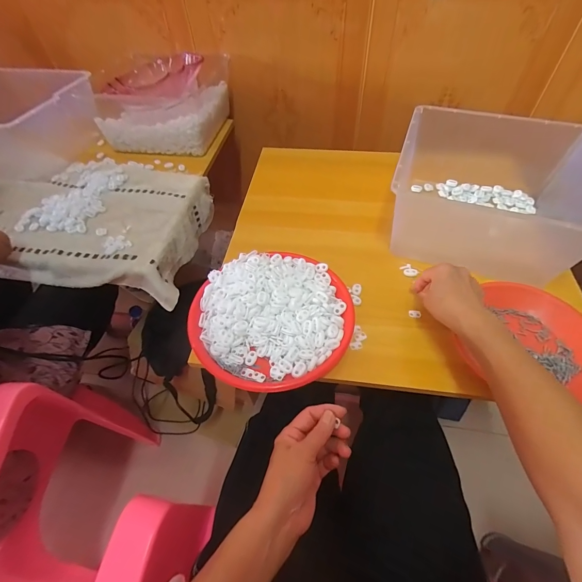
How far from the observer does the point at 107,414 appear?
2.361 feet

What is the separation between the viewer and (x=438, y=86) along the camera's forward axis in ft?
2.64

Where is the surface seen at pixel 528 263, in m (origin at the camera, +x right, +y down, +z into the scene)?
(0.417, -0.048, 0.564)

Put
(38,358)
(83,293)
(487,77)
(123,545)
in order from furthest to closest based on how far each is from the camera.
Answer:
(487,77)
(83,293)
(38,358)
(123,545)

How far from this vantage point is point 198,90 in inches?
29.90

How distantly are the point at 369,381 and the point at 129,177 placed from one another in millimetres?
661

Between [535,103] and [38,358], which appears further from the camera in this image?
[535,103]

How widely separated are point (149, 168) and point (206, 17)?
0.37 m

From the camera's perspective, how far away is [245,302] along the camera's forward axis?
1.540 feet

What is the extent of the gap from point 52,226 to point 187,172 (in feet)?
0.95

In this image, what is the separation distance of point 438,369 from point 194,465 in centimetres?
66.6

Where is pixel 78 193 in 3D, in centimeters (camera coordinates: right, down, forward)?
(-44.4, -20.3, 67.1)

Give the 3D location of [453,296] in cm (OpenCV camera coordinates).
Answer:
(20.0, 0.7, 39.7)

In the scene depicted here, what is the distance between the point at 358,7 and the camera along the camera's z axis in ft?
2.28

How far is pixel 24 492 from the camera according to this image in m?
0.49

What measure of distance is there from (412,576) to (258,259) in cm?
45.3

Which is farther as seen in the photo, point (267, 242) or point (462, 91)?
point (462, 91)

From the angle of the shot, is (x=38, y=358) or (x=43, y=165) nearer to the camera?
(x=38, y=358)

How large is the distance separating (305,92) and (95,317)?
2.512 feet

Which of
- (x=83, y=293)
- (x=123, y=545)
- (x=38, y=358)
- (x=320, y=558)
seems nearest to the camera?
(x=123, y=545)

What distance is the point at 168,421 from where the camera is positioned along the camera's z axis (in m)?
0.89

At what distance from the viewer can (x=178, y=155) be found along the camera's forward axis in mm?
770

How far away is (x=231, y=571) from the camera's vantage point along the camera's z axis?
11.21 inches
